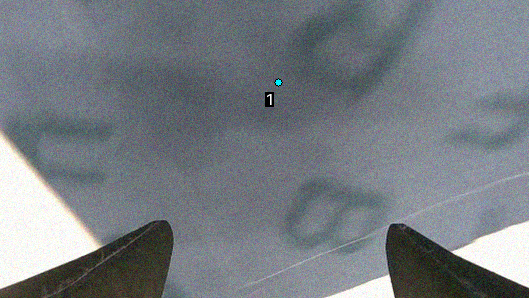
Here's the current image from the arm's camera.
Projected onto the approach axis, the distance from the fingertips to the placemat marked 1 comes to 62 millimeters.
